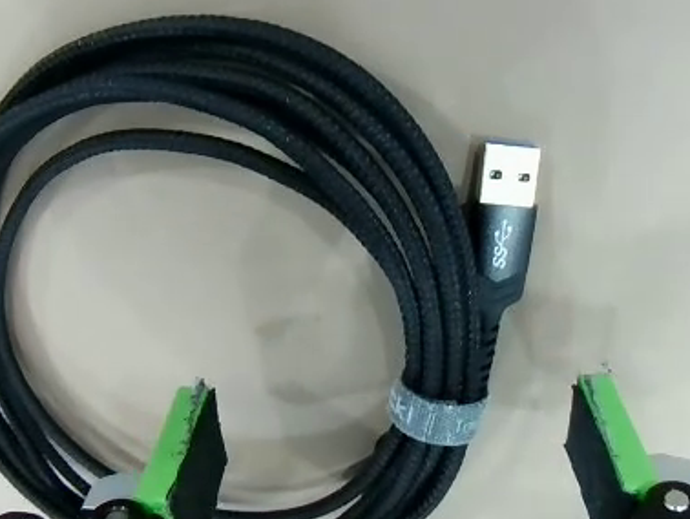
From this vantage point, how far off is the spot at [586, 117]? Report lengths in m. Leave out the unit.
0.126
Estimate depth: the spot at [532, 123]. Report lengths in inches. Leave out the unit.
5.0
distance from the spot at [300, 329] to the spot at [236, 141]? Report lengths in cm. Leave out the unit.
4.7
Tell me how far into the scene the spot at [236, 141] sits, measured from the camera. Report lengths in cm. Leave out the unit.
13.6
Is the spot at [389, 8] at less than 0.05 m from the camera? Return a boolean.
false
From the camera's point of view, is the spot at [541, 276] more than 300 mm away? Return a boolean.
false
